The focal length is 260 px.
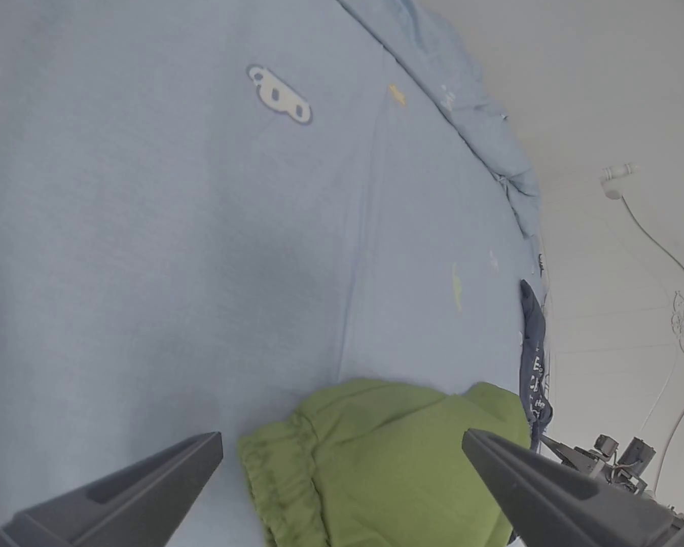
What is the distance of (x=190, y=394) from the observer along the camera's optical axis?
84mm

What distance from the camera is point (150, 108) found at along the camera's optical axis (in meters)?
0.095

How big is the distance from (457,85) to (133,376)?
1.830 ft

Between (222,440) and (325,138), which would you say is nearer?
(222,440)

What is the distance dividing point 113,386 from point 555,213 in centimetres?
140.1

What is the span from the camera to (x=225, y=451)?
85mm

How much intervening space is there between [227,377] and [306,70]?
0.215m

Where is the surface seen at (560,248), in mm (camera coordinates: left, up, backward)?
(-903, 132, -910)

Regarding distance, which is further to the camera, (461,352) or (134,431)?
(461,352)

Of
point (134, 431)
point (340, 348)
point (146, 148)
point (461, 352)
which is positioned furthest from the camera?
point (461, 352)

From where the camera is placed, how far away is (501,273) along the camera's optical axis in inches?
17.40

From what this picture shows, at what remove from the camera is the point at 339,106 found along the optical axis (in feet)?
0.637

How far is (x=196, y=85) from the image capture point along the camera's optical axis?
0.371 feet

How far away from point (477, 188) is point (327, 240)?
400 mm

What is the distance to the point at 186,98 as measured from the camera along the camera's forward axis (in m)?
0.109

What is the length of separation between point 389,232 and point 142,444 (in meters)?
0.193

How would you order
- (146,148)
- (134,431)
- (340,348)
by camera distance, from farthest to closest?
(340,348) → (146,148) → (134,431)

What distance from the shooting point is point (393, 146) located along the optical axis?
0.239 m

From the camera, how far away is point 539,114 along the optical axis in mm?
1167

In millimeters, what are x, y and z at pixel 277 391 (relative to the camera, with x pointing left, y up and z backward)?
(29, -53, -109)

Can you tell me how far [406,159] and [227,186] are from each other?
0.195m

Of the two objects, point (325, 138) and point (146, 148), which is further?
point (325, 138)

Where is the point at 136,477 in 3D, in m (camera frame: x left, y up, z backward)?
(0.055, -0.051, -0.044)
